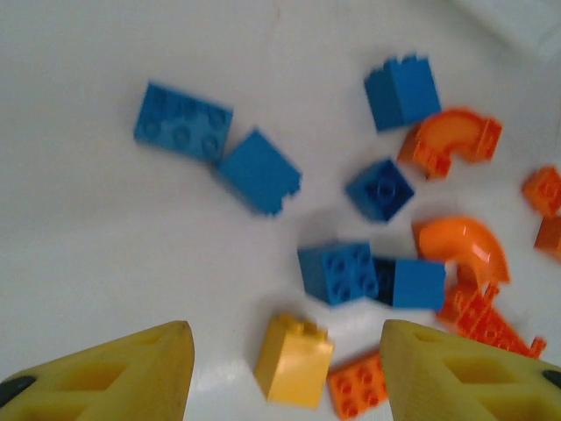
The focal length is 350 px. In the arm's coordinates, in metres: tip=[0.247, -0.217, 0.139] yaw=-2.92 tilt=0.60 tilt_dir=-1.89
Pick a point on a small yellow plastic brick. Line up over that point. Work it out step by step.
Small yellow plastic brick: pixel (296, 350)
Going straight down, the gripper lands at: (218, 279)
Offset right in the image ≈ 0.039 m
Offset up in the image ≈ -0.037 m
Image right, in the arm's axes = (cos(yaw), sin(yaw)) = (cos(-2.92), sin(-2.92)) = (-0.976, -0.220)
Image up, in the arm's axes = (-sin(yaw), cos(yaw)) = (0.220, -0.976)
Move = offset right × image right + offset up × image up = 0.039 × (-0.976, -0.220) + (-0.037) × (0.220, -0.976) = (-0.046, 0.028) m
Goal = tip + move = (0.247, -0.217) + (-0.046, 0.028) = (0.201, -0.189) m
Distance to move = √((-0.046)² + 0.028²) = 0.054 m
Lined up before moving (within 0.02 m)? 0.054 ≥ 0.02, so no
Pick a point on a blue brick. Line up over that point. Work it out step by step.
Blue brick: pixel (180, 123)
Going straight down, the gripper lands at: (218, 279)
Offset right in the image ≈ -0.024 m
Offset up in the image ≈ 0.087 m
Image right, in the arm's axes = (cos(yaw), sin(yaw)) = (cos(-2.92), sin(-2.92)) = (-0.976, -0.220)
Image up, in the arm's axes = (-sin(yaw), cos(yaw)) = (0.220, -0.976)
Move = offset right × image right + offset up × image up = -0.024 × (-0.976, -0.220) + 0.087 × (0.220, -0.976) = (0.043, -0.080) m
Goal = tip + move = (0.247, -0.217) + (0.043, -0.080) = (0.290, -0.297) m
Distance to move = √(0.043² + (-0.080)²) = 0.091 m
Lined up before moving (within 0.02 m)? 0.091 ≥ 0.02, so no
